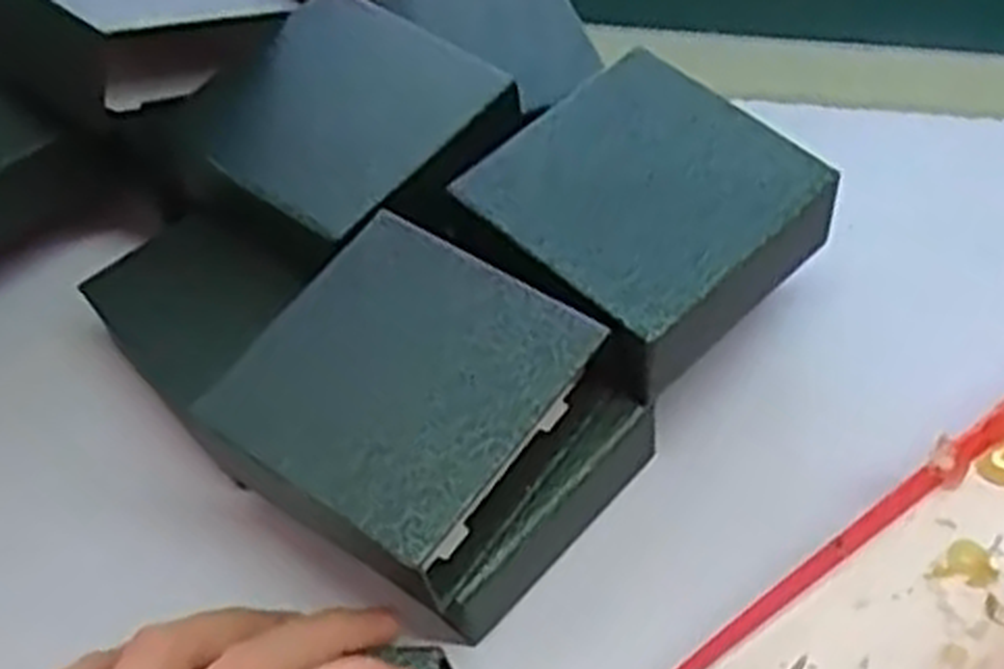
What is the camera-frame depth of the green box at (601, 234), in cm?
38.2
